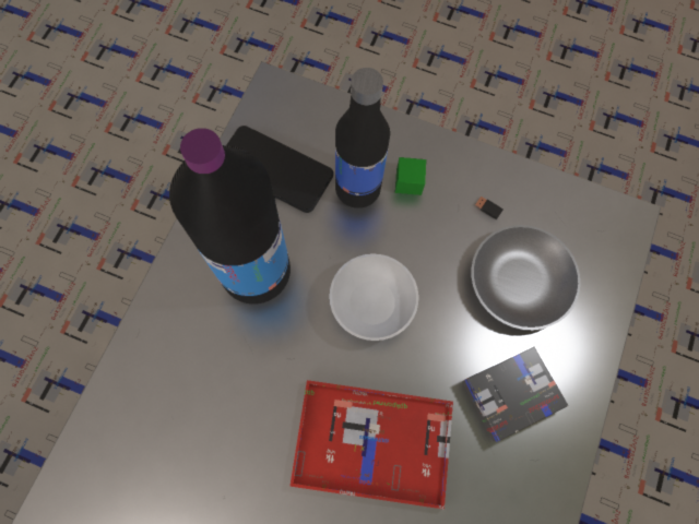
Query: Depth to the phone at pixel (286,168), please. Measure in centimetres. No need to be exact.
Result: 76 cm
Query: For this photo, is the bowl at pixel (374,297) or point (140,270) closer to the camera?
Result: the bowl at pixel (374,297)
Query: Which is the far one, point (125,214) or point (336,475)?
Result: point (125,214)
Query: Figure out whether point (614,405) or the block at pixel (411,176) is nearer the camera.
Result: the block at pixel (411,176)
Query: So how far away from us is point (405,175) in this picture? Measure in centimetres. No need to be exact.
Result: 74 cm
Query: How far away does point (485,242) sit from the point where this was shot? Measure in centimetres. No need to be exact.
Result: 72 cm
